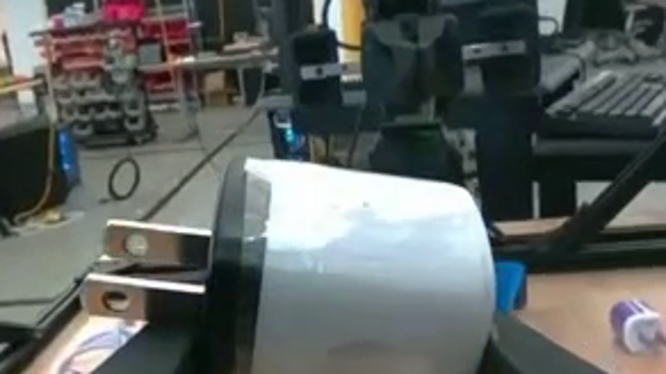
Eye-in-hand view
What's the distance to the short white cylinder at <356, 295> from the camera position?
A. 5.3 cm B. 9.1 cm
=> B
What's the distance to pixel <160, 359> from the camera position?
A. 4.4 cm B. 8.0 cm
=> B
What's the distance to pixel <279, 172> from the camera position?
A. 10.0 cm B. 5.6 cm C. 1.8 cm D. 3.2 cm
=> A
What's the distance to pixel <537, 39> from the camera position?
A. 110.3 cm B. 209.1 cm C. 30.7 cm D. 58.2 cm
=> D
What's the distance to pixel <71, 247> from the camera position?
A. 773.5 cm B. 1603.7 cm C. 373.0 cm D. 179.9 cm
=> C
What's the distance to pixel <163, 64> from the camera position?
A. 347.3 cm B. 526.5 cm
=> B
